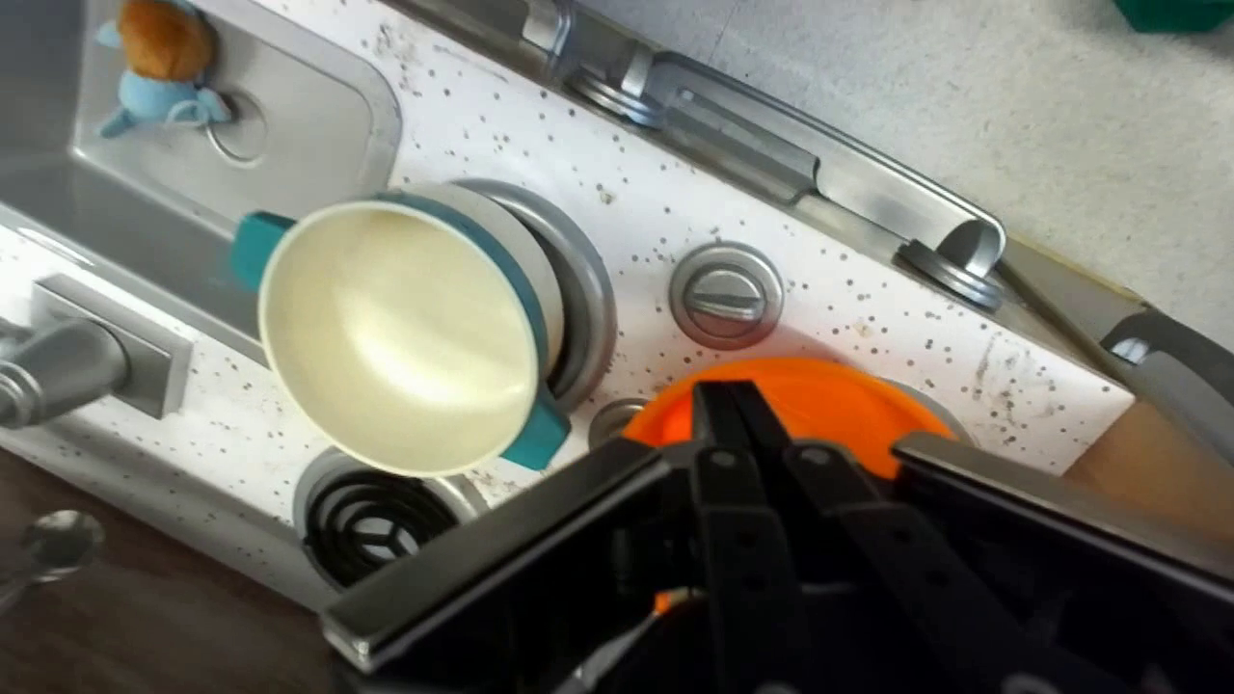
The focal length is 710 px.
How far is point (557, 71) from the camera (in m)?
0.356
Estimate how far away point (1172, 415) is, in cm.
30.0
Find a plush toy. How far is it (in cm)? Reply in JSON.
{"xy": [162, 64], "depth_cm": 39.2}
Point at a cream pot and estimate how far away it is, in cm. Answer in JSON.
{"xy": [395, 333], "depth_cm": 35.6}
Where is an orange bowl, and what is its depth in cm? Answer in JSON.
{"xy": [838, 410], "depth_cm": 31.2}
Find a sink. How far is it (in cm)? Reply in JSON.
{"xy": [308, 102], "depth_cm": 40.5}
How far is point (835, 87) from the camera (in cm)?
81.7
